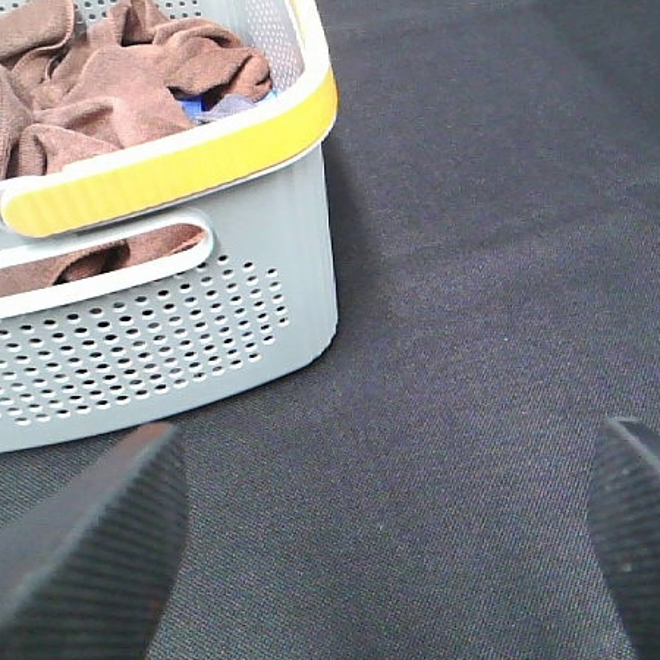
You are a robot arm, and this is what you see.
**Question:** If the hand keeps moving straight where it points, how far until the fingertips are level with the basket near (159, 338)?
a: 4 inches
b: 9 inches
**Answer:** b

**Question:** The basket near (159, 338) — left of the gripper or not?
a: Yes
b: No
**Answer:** a

